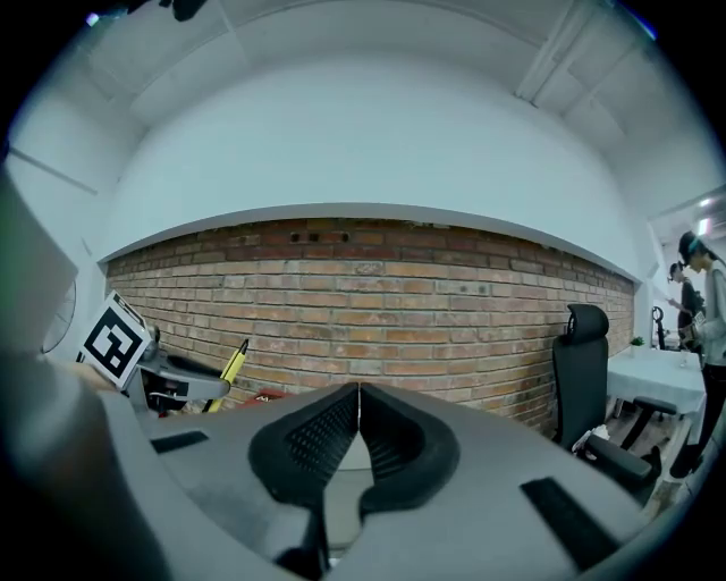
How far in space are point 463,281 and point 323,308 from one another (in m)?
0.512

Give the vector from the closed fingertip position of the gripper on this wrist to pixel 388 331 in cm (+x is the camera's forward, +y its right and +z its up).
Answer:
(46.2, 9.3, -7.5)

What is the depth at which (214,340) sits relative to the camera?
0.572 meters

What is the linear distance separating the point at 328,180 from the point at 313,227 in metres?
0.185

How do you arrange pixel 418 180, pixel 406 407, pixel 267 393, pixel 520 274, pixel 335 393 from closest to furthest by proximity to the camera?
pixel 406 407, pixel 335 393, pixel 418 180, pixel 267 393, pixel 520 274

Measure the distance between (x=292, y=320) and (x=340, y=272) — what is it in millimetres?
241

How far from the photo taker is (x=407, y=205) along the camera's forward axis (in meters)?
0.466

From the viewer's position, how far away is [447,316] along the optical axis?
56.9cm

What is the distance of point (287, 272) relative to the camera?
592 mm

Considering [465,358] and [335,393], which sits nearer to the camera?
[335,393]

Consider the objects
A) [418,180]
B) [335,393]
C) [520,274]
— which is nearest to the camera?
[335,393]

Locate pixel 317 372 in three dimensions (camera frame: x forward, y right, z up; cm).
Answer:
(56.1, -16.1, -27.6)

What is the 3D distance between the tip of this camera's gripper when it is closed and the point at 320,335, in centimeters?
49.3

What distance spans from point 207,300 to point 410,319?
0.834 meters

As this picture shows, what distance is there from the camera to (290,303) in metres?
0.582

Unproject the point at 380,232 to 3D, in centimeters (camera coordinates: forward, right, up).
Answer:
(59.8, 6.3, 22.4)

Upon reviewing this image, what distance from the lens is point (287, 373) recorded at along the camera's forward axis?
1.837ft

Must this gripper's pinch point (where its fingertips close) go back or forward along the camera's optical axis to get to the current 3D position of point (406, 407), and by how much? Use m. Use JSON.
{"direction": "back", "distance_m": 0.033}

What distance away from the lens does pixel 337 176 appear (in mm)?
470

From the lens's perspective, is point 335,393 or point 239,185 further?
point 239,185

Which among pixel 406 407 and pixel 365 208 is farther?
pixel 365 208

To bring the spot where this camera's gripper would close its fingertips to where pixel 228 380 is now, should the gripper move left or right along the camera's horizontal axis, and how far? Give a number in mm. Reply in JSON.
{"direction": "left", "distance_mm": 184}

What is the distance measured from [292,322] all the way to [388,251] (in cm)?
42.5

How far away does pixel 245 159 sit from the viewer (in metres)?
0.482

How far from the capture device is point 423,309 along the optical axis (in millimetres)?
573

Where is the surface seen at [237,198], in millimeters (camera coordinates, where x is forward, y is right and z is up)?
(472, -436, 334)

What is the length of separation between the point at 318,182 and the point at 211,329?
2.341ft
